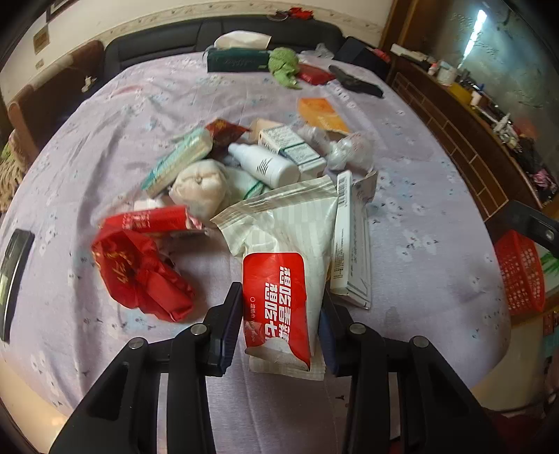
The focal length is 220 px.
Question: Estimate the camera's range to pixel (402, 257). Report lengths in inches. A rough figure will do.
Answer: Approximately 8 inches

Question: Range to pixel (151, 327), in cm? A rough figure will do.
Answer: Approximately 14 centimeters

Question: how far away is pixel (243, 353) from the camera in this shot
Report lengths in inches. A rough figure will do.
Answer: Approximately 5 inches

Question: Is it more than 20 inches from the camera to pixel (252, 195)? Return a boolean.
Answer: False

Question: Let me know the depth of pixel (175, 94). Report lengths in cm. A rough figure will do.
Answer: Approximately 31 centimeters

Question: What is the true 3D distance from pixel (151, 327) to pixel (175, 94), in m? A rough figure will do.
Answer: Approximately 0.39 meters

